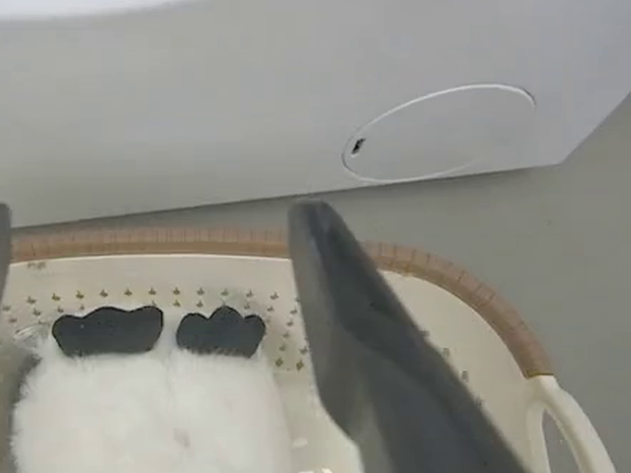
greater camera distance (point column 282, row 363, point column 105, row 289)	Point column 282, row 363
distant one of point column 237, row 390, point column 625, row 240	Point column 625, row 240
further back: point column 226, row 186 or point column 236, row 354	Point column 226, row 186
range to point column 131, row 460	306 millimeters
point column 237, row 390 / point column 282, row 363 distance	86 millimeters
